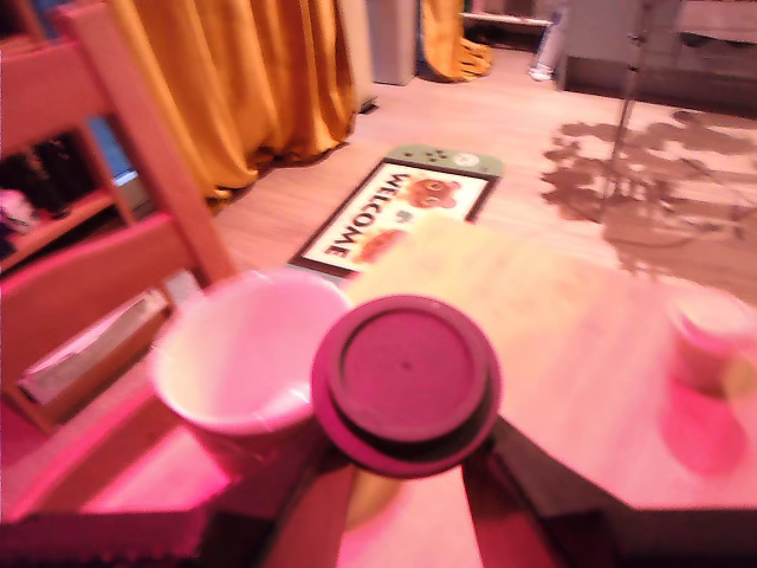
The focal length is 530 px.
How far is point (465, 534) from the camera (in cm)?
22.7
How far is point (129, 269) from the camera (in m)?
0.41
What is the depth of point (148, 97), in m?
0.39
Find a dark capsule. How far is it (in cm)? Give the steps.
Pixel: (405, 381)
Endpoints: (311, 386), (500, 386)
Span in pixels = 500 - 311 = 189 px
Physical span ≈ 3.5 cm
Distance = focal length · physical span / span in pixels = 530 · 3.5 / 189 = 9.8 cm
